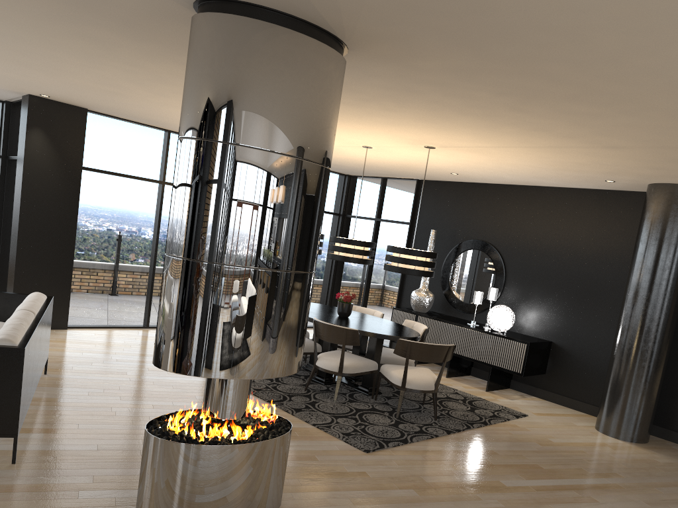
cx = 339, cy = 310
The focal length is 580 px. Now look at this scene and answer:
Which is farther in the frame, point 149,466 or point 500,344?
point 500,344

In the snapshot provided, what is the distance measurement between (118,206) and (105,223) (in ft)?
0.94

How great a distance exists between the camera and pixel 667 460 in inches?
230

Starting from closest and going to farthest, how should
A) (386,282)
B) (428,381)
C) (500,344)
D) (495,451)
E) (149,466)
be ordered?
(149,466) → (495,451) → (428,381) → (500,344) → (386,282)

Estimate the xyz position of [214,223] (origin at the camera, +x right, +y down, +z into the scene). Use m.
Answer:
(-0.62, -0.43, 2.90)

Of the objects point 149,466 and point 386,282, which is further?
point 386,282

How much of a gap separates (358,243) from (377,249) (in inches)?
128

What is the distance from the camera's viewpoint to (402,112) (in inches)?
182

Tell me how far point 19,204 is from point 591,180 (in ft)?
21.5

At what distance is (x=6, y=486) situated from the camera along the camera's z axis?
338 cm

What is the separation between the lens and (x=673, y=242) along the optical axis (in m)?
5.98

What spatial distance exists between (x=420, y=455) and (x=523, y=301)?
370 centimetres

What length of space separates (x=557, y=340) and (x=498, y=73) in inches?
196

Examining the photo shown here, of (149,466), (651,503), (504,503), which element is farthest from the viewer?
(651,503)

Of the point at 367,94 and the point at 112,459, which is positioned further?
the point at 367,94

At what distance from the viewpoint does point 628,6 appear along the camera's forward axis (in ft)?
7.26

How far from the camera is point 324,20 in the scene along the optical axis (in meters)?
2.86

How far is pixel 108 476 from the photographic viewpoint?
3.69m

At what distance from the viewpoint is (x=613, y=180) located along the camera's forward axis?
6330 mm

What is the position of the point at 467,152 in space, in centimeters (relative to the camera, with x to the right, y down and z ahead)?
(132, -162, 599)

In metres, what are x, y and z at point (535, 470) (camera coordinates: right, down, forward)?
(1.67, 1.37, 4.96)

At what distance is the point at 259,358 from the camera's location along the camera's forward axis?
3117 millimetres

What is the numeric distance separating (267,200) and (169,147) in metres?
5.61
